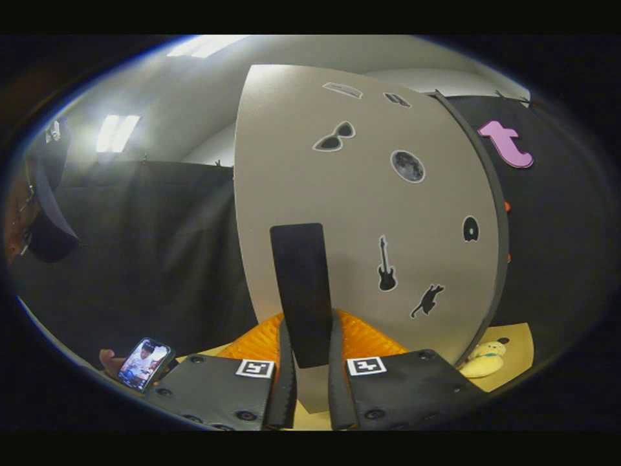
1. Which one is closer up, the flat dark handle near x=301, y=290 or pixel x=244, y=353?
Pixel x=244, y=353.
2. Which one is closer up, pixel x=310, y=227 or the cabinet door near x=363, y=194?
Pixel x=310, y=227.
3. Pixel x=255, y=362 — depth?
62 mm.
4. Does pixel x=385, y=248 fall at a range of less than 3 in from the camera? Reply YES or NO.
NO.
